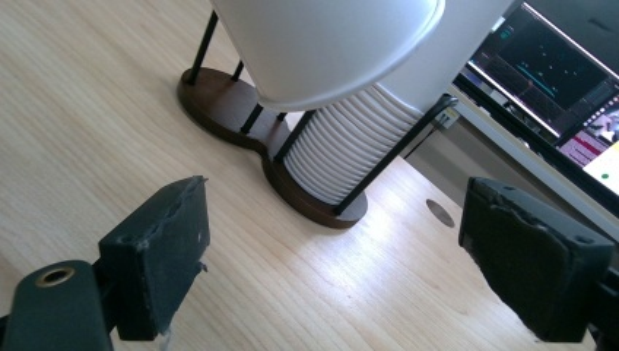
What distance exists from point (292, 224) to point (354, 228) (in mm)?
67

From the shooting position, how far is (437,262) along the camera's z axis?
320mm

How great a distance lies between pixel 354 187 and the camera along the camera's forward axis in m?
0.250

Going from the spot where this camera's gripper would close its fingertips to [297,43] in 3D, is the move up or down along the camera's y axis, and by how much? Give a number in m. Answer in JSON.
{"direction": "up", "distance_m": 0.046}

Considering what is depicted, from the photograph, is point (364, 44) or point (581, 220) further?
point (581, 220)

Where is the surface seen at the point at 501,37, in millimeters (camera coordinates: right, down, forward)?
(952, -680, 1554)

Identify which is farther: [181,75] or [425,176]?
[425,176]

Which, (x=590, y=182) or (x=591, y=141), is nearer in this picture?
(x=590, y=182)

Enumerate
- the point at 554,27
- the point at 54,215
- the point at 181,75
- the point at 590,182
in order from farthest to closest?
the point at 554,27
the point at 590,182
the point at 181,75
the point at 54,215

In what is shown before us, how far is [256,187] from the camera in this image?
240 mm

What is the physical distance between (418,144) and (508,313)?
125.7 centimetres

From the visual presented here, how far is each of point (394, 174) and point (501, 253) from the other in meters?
0.363

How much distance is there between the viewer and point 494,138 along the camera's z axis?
138.4 cm

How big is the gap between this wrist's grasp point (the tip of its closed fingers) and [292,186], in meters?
0.137

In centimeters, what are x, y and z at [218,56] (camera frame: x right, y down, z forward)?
(-10.9, -14.3, 38.2)

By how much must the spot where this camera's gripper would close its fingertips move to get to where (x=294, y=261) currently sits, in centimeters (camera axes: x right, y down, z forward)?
(-1.8, 4.9, 9.5)

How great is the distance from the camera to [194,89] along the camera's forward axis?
269 mm

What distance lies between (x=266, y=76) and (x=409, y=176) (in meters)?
0.394

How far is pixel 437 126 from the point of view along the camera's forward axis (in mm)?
1460

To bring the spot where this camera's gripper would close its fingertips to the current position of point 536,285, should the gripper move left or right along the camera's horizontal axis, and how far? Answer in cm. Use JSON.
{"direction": "right", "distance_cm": 4.0}

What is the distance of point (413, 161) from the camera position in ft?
5.098

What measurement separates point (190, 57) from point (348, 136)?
8.36 inches

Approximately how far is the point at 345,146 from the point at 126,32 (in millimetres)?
238

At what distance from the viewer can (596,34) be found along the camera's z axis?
1.474 meters

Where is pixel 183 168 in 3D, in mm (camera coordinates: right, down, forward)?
(-83, -4, 210)

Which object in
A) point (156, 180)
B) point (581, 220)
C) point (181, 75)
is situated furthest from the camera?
point (581, 220)

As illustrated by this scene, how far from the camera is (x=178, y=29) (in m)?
0.372
